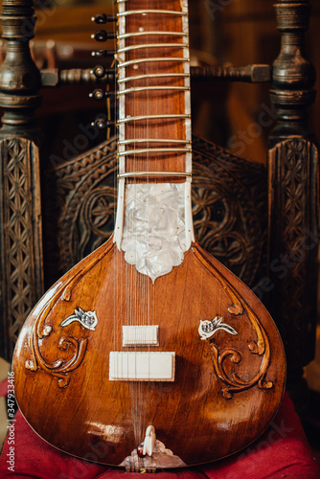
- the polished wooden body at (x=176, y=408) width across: 33.2 cm.
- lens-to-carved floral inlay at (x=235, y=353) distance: 102.5 cm.
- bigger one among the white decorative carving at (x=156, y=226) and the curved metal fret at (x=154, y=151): The white decorative carving.
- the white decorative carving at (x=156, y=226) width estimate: 8.6 cm.
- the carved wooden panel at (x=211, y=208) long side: 33.2 cm.
